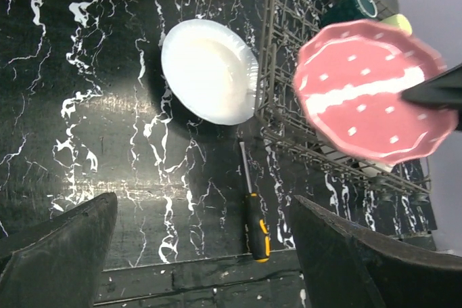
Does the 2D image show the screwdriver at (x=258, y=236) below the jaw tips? Yes.
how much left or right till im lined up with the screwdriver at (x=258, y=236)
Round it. Looks like 8 cm to the right.
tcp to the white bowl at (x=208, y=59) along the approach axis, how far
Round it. 36 cm.
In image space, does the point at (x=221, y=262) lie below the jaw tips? Yes.
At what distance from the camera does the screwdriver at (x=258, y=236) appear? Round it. Close to 43 cm.
